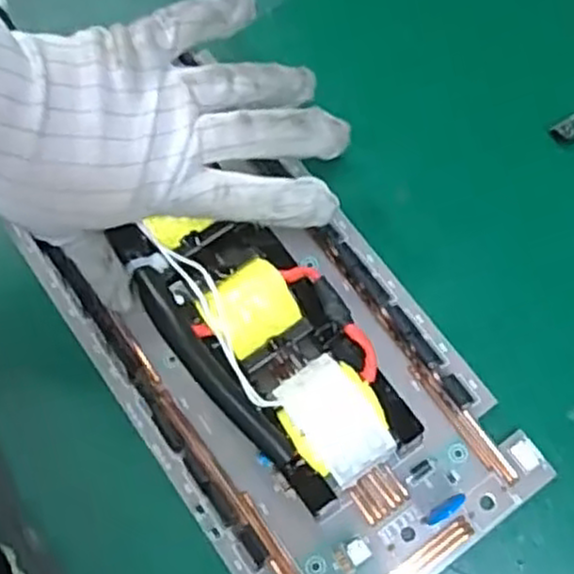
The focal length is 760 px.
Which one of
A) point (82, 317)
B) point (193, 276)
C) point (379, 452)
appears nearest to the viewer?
point (379, 452)

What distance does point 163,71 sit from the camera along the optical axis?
0.33 m

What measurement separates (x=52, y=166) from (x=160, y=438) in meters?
0.13

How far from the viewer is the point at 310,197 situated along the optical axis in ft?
1.07

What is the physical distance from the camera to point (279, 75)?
35.4 cm

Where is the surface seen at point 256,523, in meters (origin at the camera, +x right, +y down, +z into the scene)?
(-0.013, 0.103, 0.332)

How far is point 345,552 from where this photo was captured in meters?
0.32

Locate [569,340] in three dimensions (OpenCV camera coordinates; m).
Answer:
(0.137, 0.026, 0.354)

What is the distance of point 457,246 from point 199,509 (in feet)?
0.58

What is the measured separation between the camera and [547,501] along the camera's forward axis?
32.8cm

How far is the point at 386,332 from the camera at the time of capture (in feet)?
1.18

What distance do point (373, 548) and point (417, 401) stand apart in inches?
2.65

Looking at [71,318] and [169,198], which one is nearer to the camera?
[169,198]

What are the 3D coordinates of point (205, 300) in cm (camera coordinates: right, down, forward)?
(-3.4, 0.6, 32.5)

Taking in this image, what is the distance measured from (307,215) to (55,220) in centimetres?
10.3

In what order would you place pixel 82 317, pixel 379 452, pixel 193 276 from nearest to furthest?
pixel 379 452, pixel 193 276, pixel 82 317

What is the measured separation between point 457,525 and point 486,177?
17.8 centimetres

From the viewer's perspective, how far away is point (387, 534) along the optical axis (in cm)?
32.5

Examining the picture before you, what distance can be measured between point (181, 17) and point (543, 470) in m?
0.26

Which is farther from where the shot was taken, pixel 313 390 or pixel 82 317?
pixel 82 317

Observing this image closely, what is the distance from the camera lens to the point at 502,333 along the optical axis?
357mm

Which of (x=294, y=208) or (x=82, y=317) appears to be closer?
(x=294, y=208)

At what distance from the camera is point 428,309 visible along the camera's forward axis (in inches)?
14.25
